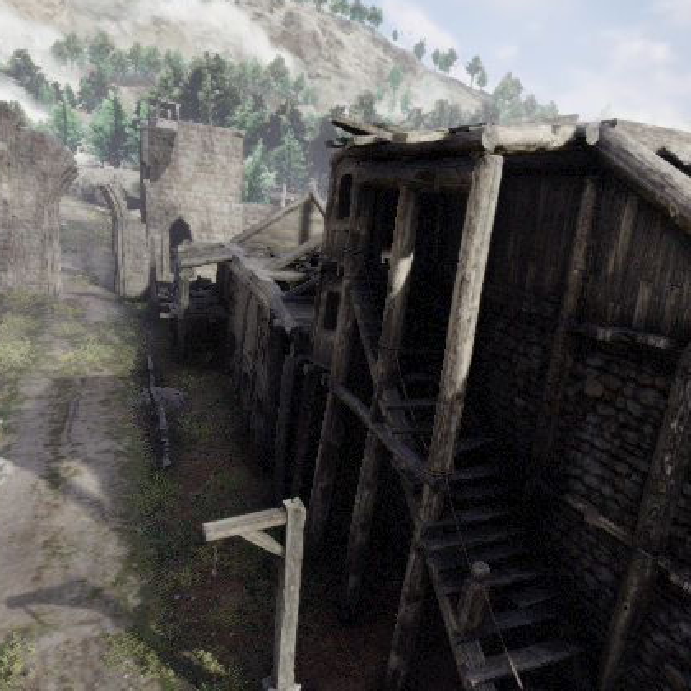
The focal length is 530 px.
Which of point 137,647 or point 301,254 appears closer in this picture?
point 137,647

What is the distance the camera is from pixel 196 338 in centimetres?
2987

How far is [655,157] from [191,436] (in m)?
16.9

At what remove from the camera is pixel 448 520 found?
9.04m

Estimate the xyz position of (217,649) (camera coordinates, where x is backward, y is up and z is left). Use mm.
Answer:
(-11172, -6462, 2682)

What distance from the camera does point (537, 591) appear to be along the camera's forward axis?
887 cm

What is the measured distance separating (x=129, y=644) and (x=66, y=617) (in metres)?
1.64

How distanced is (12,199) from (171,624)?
28.8 m

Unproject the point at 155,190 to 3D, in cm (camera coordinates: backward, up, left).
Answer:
(-3435, 976, 1187)

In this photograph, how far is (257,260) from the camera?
24824 millimetres

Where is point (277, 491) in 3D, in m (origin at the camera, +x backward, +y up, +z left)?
(-16.13, -4.47, 2.05)

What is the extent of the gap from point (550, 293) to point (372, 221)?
450 centimetres

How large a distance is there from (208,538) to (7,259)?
101 ft

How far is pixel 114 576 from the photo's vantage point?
12.8 m

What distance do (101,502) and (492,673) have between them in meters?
12.1

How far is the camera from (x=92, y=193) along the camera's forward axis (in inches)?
2900

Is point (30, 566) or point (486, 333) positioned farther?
point (30, 566)

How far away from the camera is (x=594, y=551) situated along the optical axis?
823 centimetres

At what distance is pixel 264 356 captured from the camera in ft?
59.4

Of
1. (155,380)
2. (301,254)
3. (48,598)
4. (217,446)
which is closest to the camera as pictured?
(48,598)

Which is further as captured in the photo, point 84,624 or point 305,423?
point 305,423

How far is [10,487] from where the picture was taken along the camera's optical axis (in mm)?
15702

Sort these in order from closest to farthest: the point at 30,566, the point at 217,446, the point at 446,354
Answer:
the point at 446,354 < the point at 30,566 < the point at 217,446
